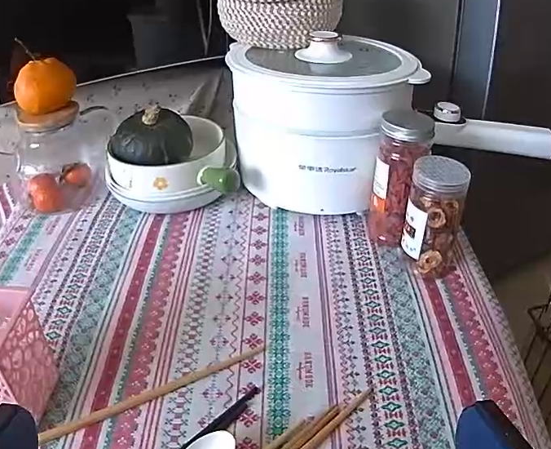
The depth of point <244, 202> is 64.1 centimetres.
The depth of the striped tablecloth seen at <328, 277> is 52.3 centimetres.
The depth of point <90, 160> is 67.0 centimetres.
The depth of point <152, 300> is 49.0 centimetres.
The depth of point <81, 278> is 51.3 centimetres.
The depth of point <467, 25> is 64.9 centimetres.
